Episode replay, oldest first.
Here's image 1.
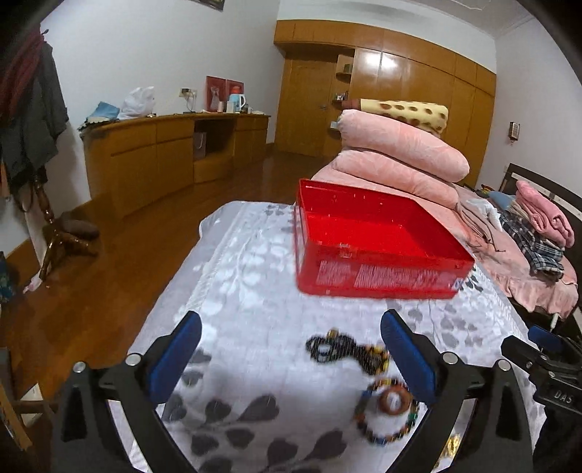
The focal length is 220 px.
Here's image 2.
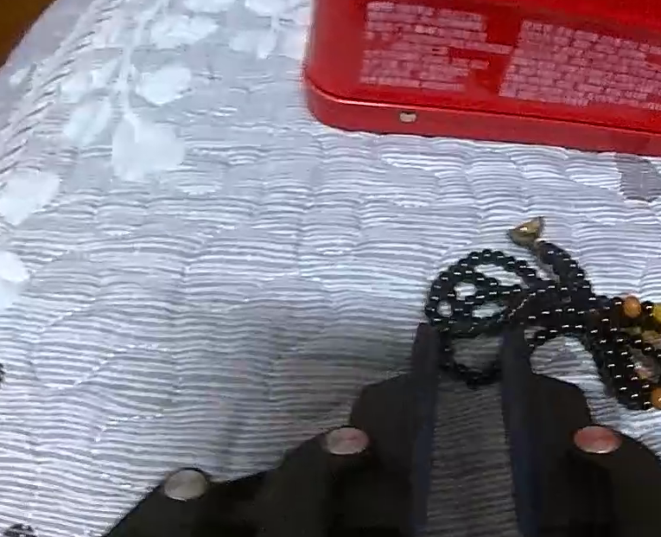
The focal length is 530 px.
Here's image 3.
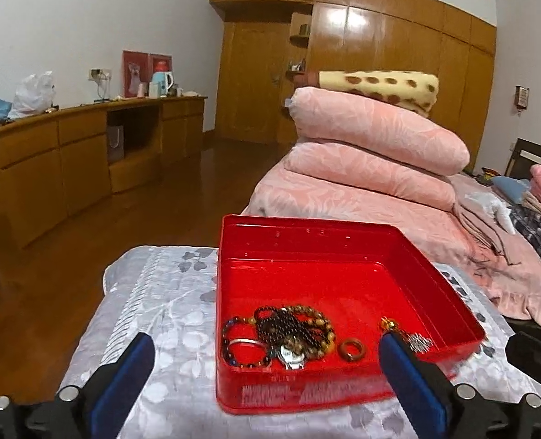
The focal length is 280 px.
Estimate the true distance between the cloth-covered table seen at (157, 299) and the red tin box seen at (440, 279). Just about 322 mm.
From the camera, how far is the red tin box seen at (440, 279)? Estimated at 274 mm.
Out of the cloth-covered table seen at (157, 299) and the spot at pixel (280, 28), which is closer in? The cloth-covered table seen at (157, 299) is closest.
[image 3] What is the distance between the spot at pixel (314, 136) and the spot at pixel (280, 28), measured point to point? About 3161 mm apart.
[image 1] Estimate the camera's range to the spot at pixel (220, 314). It's about 205 mm away.
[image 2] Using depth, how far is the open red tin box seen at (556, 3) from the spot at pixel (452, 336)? ~93 mm
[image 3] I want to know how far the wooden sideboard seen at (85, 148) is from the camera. Roughly 1293 mm from the viewpoint.
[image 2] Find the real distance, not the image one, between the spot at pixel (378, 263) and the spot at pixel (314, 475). Roughly 73 mm.
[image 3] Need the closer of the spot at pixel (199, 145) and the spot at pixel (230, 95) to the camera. It looks like the spot at pixel (199, 145) is nearer.
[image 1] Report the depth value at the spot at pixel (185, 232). It's about 1194 mm away.
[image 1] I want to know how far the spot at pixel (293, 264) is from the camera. Maybe 289 mm.
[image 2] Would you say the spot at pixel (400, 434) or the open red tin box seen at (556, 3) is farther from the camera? The open red tin box seen at (556, 3), I'd say.
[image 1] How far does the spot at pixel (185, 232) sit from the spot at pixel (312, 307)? They're about 1162 mm apart.
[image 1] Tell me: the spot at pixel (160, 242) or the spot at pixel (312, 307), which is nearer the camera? Closer: the spot at pixel (312, 307)
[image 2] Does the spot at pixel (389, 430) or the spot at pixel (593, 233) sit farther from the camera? The spot at pixel (593, 233), by depth.
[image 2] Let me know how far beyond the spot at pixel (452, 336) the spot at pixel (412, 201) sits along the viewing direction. About 25 mm.
